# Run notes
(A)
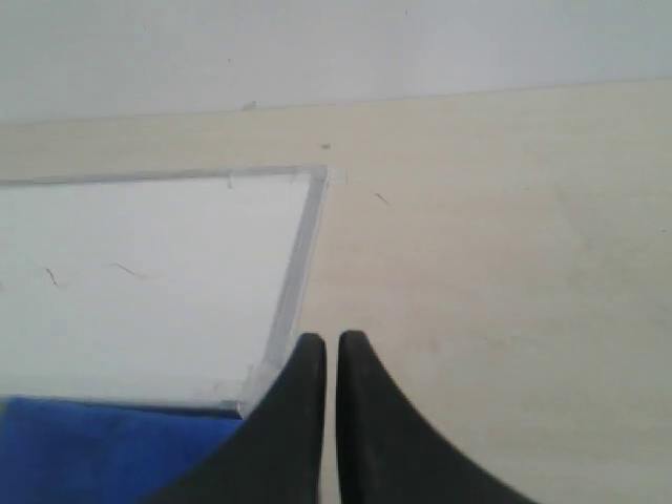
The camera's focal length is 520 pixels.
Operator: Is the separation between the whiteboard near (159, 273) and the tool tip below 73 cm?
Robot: Yes
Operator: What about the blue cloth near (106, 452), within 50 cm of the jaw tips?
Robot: Yes
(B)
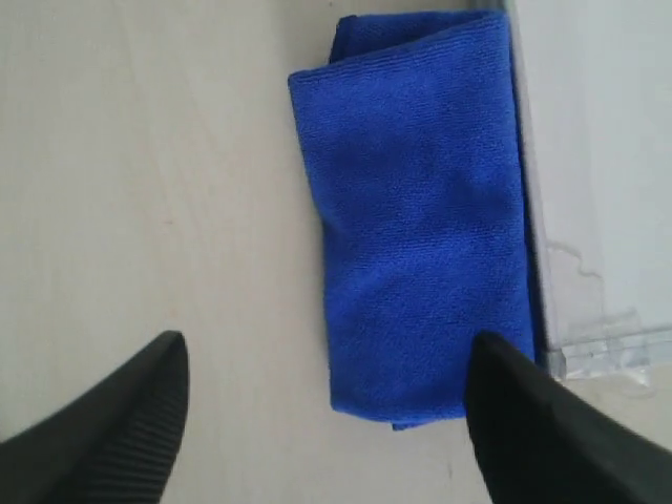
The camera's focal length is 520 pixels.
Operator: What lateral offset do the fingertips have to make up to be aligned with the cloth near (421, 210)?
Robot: Right by 3.5 cm
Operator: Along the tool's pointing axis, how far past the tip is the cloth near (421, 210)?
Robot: 8.7 cm
